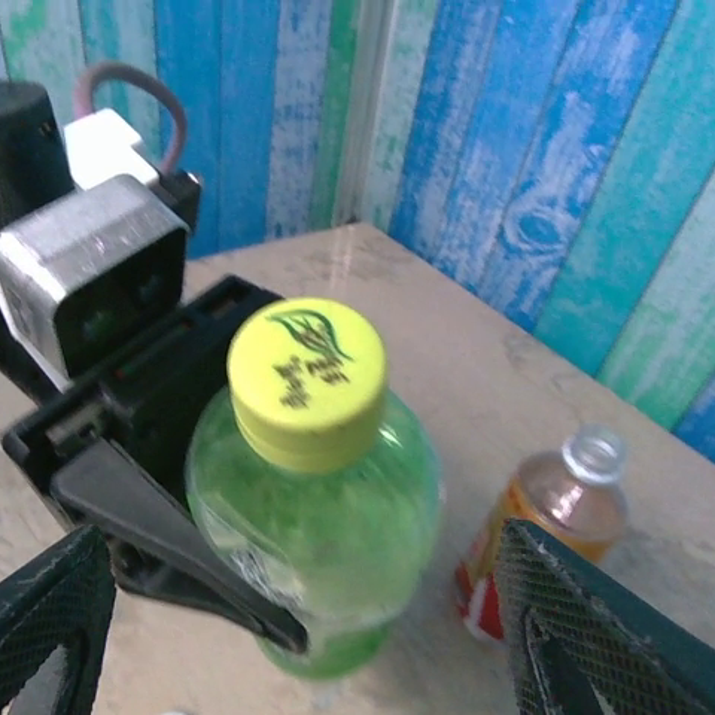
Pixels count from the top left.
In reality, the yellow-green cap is 0.028 metres wide.
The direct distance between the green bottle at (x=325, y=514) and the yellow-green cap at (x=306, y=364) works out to 0.040 metres.
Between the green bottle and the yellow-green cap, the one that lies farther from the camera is the green bottle.
